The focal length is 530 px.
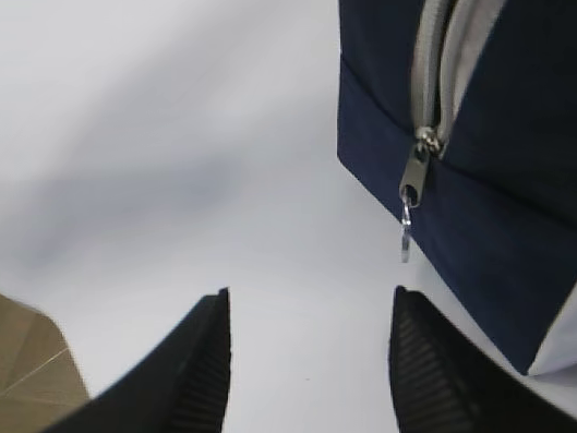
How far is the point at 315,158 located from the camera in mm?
289

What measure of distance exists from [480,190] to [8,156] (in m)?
0.29

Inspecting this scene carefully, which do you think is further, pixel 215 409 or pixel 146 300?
pixel 146 300

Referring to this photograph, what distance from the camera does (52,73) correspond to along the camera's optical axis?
36.8cm

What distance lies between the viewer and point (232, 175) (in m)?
0.29

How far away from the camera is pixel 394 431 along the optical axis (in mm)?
214

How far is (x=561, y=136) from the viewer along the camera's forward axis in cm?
12.5

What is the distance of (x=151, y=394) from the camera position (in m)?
0.08

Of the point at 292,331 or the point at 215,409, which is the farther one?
the point at 292,331

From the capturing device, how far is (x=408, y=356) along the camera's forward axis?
0.334ft

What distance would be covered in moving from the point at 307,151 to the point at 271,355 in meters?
0.11

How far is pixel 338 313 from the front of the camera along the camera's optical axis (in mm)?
244

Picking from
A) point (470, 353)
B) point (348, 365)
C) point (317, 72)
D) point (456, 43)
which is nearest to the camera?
point (470, 353)

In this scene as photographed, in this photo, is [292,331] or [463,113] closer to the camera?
[463,113]

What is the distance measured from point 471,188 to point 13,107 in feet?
1.02

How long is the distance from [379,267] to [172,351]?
6.70 inches

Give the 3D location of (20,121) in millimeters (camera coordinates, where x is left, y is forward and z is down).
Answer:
(170, 350, -60)

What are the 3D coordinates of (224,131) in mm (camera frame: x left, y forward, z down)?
(37, 310, -49)

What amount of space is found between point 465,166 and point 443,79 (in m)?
0.03

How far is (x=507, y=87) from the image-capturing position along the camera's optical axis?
0.413 ft

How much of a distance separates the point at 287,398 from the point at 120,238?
0.12 m

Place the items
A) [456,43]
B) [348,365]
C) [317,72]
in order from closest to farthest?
[456,43] → [348,365] → [317,72]

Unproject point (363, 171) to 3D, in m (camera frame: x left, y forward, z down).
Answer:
(-0.033, 0.233, -0.020)
